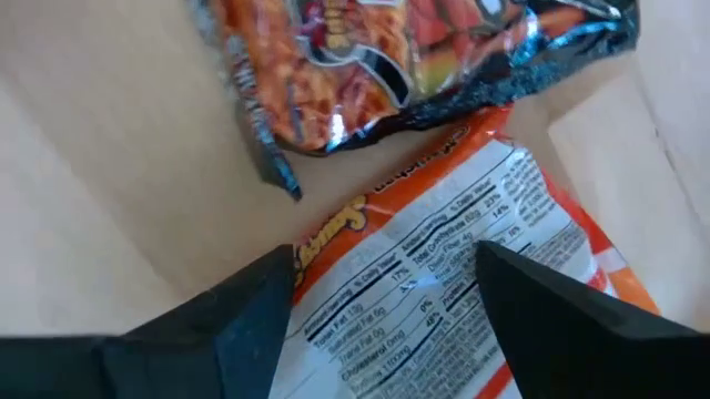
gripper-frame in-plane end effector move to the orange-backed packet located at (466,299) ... 22 millimeters right; 8 millimeters down
